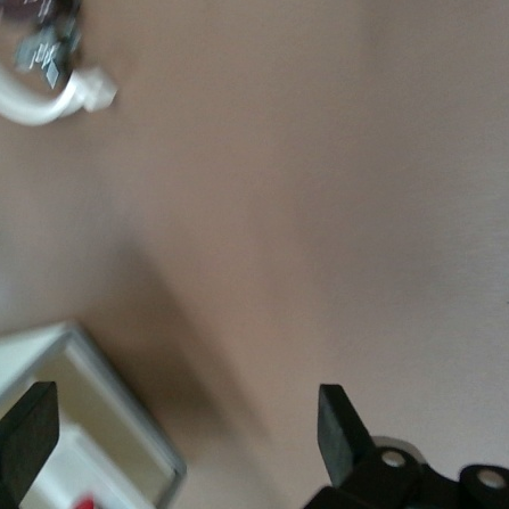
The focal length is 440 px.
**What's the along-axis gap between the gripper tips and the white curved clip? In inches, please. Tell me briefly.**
About 6.6 in, forward only.

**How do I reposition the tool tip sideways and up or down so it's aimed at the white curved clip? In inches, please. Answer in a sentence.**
Adjust 3.1 in left and 6.2 in up.

